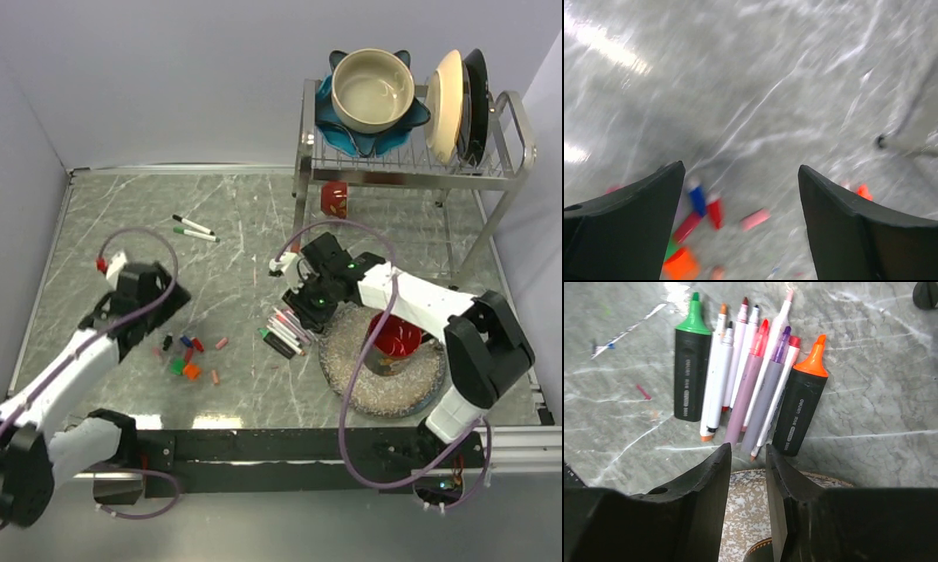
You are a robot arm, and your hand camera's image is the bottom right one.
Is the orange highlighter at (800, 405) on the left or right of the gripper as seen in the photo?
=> Right, that's it.
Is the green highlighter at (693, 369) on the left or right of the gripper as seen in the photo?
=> Left, that's it.
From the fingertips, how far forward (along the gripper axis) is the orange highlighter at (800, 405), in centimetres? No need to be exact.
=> 4 cm more.
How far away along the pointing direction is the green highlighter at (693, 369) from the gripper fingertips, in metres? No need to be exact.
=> I'd say 0.06 m.
